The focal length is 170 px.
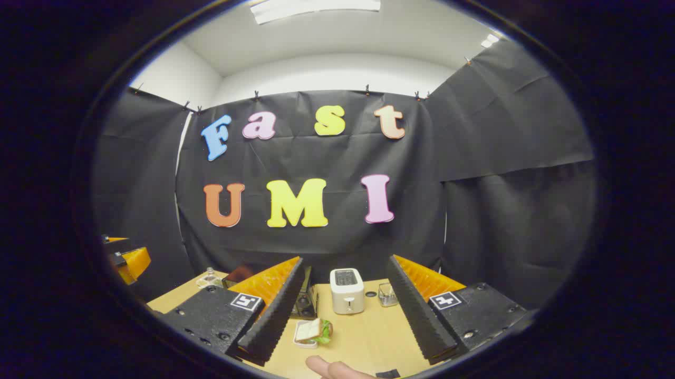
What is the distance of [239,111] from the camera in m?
0.905

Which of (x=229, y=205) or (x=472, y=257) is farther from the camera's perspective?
(x=229, y=205)

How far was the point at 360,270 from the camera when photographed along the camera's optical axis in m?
0.903

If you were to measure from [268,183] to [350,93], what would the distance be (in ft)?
2.815

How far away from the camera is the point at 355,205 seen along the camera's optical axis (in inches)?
36.80

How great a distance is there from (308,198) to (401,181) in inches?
21.31

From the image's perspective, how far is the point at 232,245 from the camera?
0.849 meters

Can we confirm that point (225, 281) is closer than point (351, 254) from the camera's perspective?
Yes

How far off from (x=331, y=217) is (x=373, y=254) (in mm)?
349

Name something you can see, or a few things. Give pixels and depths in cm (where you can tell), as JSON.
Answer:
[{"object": "oven", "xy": [306, 301], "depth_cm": 46.0}, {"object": "small wire basket", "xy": [388, 294]}, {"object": "small white dish", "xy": [309, 346]}, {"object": "white toaster", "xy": [346, 290], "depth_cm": 54.7}]

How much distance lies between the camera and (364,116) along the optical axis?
96.7 centimetres

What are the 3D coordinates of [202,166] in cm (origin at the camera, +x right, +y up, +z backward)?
(-89.3, 20.1, -82.8)

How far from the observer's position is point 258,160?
0.933 metres

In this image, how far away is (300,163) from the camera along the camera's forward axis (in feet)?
3.099

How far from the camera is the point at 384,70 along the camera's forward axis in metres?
1.047

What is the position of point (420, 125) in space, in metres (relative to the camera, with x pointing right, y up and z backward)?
(0.544, 0.525, -0.963)

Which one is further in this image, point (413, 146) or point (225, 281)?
point (413, 146)

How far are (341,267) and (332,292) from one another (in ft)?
1.186
